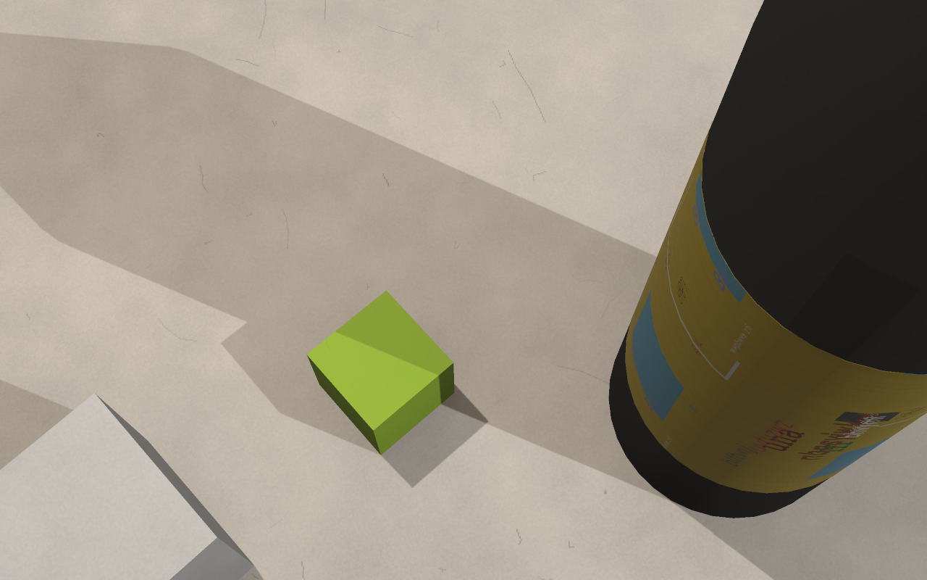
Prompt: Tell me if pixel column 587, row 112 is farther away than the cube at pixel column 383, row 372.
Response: Yes.

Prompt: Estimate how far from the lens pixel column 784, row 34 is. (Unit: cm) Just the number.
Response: 17.4

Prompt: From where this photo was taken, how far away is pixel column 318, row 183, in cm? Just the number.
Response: 38.3

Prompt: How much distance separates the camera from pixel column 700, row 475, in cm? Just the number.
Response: 30.4

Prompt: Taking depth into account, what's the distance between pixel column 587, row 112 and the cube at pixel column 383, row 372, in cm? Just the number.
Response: 13.3

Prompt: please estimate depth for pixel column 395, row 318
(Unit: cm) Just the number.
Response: 33.1

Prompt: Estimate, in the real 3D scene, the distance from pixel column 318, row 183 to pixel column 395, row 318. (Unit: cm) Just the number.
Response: 7.7

